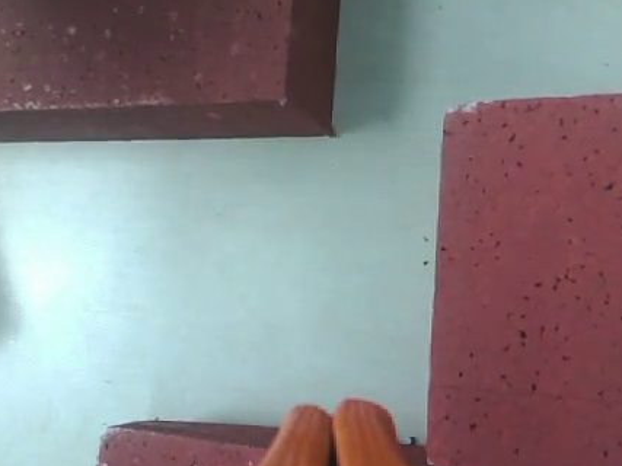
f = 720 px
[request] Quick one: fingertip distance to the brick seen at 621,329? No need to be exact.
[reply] approx. 121 mm
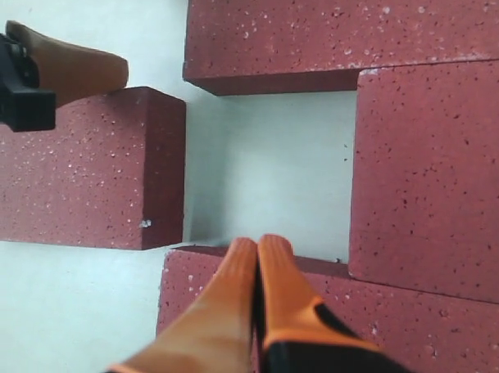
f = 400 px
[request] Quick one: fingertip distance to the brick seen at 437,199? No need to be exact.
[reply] approx. 128 mm
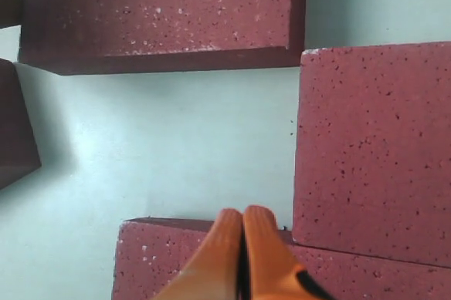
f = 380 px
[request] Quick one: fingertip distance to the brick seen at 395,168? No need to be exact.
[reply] approx. 121 mm
